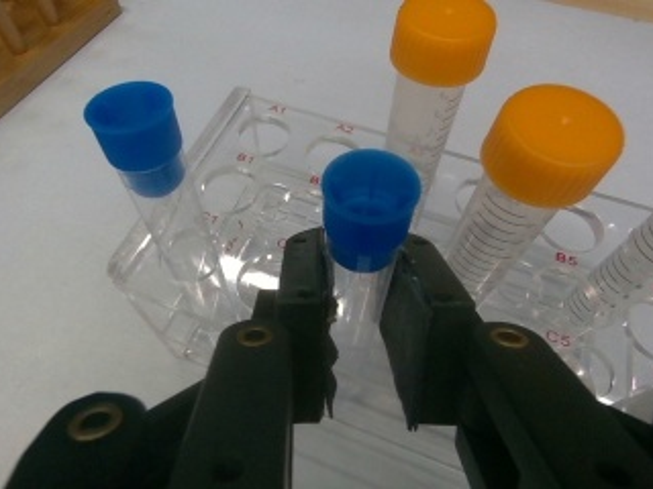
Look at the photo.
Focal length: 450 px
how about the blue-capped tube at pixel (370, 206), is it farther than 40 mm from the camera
Yes.
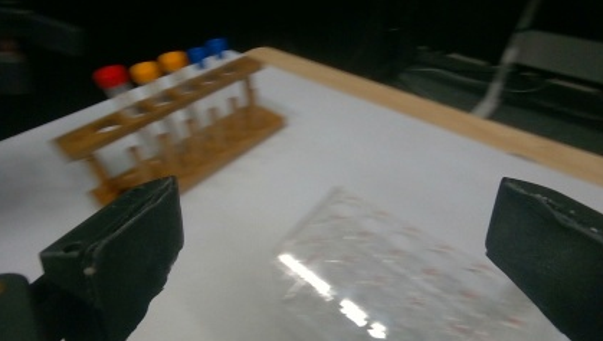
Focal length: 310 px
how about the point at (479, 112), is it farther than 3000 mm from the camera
No.
